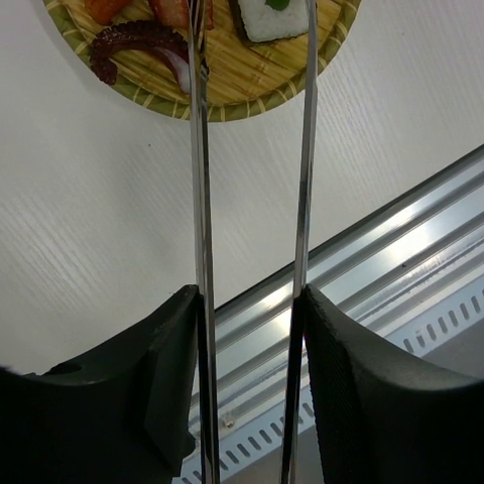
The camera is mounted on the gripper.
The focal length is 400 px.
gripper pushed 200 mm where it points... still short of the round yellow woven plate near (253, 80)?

No.

